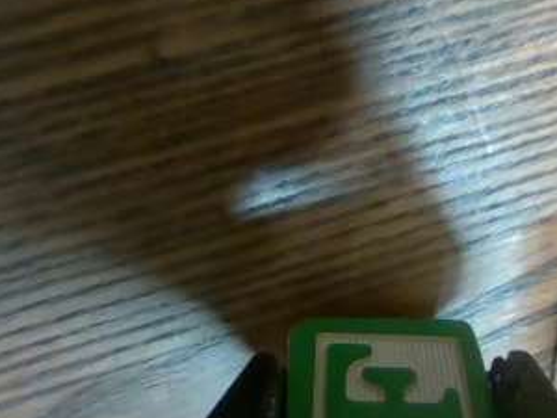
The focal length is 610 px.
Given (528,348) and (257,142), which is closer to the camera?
(257,142)

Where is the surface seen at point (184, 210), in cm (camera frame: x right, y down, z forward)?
(-1.3, 0.0, 8.9)

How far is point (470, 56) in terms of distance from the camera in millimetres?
79

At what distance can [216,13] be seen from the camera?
2.92 inches

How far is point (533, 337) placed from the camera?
0.112 meters

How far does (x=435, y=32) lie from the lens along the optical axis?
0.077m

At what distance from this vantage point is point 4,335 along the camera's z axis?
0.099 m

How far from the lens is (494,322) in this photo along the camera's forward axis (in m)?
0.109

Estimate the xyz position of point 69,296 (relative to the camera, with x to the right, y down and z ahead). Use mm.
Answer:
(-30, 13, 96)

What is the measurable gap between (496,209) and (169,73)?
5.4 cm

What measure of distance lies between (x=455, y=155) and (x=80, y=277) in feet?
0.191

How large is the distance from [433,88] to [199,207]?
37 millimetres

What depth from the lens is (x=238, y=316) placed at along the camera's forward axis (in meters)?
0.102

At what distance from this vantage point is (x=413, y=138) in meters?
0.086

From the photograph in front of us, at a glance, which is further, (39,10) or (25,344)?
(25,344)

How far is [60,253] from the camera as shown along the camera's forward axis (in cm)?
9.2

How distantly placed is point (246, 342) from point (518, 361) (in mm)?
45

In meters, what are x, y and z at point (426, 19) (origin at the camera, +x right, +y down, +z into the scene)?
(0.019, -0.025, 0.076)

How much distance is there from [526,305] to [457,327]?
2.2cm
